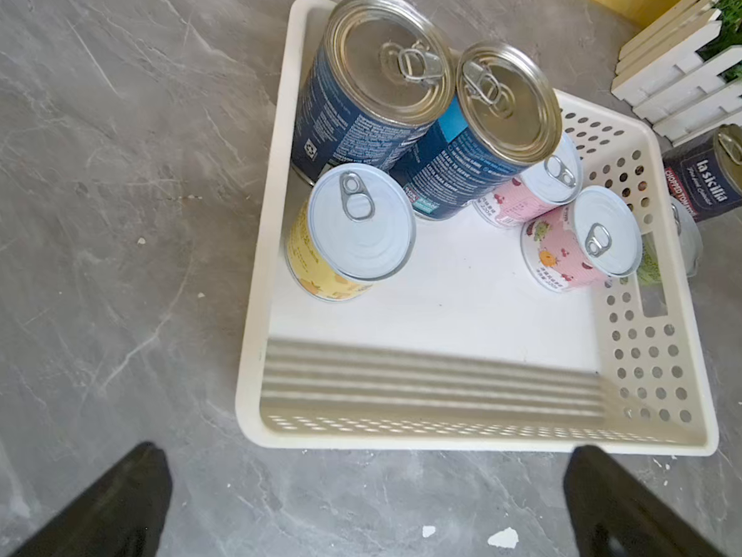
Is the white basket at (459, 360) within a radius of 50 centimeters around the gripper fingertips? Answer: yes
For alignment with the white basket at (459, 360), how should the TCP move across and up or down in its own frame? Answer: right by 79 millimeters, then down by 149 millimeters
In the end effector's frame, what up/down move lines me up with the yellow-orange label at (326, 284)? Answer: down by 66 millimeters
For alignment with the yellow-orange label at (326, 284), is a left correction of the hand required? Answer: yes
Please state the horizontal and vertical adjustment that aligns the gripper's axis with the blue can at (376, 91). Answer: right by 10 millimeters, then up by 46 millimeters
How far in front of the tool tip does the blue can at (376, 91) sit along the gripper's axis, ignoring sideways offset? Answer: ~187 millimeters
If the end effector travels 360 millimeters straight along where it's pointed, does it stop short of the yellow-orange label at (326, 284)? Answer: no
